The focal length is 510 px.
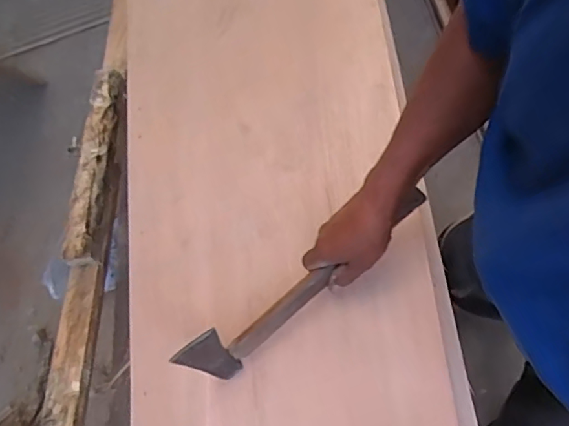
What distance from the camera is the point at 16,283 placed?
1.500m

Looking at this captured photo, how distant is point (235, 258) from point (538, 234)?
431 millimetres

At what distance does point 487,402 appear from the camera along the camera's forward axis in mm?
1188

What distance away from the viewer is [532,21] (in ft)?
0.972

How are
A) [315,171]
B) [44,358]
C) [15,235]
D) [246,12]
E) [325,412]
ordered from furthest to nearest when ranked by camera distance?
[15,235], [44,358], [246,12], [315,171], [325,412]

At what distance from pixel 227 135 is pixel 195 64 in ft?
0.479

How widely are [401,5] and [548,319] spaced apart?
1402mm

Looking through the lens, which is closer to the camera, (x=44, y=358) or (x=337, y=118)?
(x=337, y=118)

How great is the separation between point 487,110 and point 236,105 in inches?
14.92

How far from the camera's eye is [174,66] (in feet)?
2.676

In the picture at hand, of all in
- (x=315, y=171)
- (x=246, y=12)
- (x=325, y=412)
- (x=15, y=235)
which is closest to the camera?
(x=325, y=412)

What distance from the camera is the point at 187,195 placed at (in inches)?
28.61

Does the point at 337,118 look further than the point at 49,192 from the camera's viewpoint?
No

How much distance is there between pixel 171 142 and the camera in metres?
0.747

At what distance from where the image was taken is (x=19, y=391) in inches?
54.30

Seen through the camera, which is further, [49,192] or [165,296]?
[49,192]

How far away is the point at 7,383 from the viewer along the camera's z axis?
1.387 metres

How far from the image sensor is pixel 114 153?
1.030 meters

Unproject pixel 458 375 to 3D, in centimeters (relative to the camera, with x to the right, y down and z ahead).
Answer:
(22.7, 21.2, 66.2)

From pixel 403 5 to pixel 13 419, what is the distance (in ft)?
5.224

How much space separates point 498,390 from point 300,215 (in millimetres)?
819

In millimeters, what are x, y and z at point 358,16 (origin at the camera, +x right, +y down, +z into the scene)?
(110, -294, 760)

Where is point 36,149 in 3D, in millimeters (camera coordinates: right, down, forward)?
(-785, -202, 1614)
